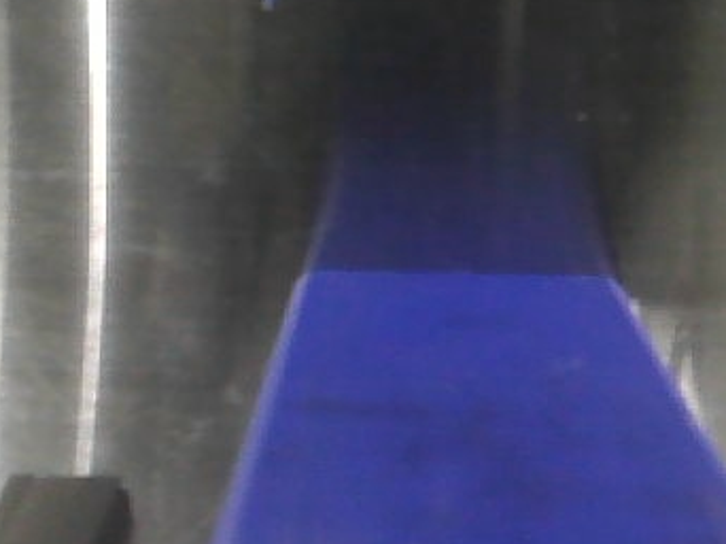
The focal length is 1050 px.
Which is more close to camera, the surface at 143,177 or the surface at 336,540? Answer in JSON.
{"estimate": "surface at 336,540"}
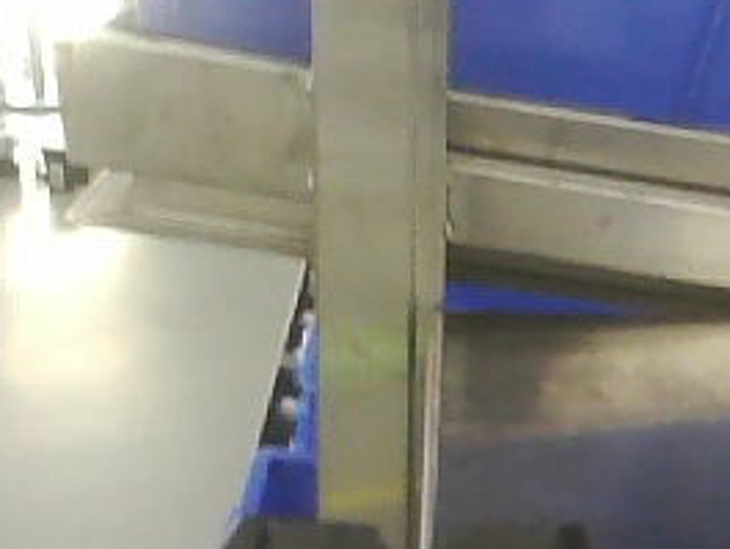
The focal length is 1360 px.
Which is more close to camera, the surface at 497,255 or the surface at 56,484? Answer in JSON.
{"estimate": "surface at 497,255"}
